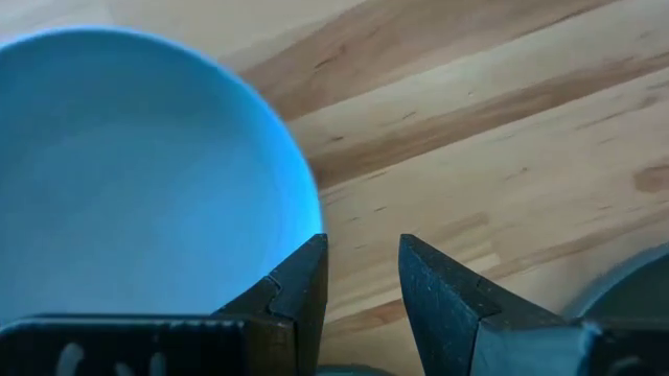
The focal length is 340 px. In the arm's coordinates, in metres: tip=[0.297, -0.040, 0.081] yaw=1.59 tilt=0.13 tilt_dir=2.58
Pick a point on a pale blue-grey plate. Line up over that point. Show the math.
Pale blue-grey plate: pixel (159, 194)
Spot straight below the gripper: (343, 185)
Error right in the image ≈ -0.104 m
Error up in the image ≈ -0.002 m
Image right, in the arm's axes = (cos(yaw), sin(yaw)) = (cos(1.59), sin(1.59)) = (-0.019, 1.000)
Image up, in the arm's axes = (-sin(yaw), cos(yaw)) = (-1.000, -0.019)
Move = error right · image right + error up · image up = -0.104 · (-0.019, 1.000) + (-0.002) · (-1.000, -0.019) = (0.004, -0.104) m
Target = tip + move = (0.297, -0.040) + (0.004, -0.104) = (0.301, -0.144) m
Length of the move = √(0.004² + (-0.104)²) = 0.104 m
Already lined up (within 0.02 m)? 0.104 ≥ 0.02, so no
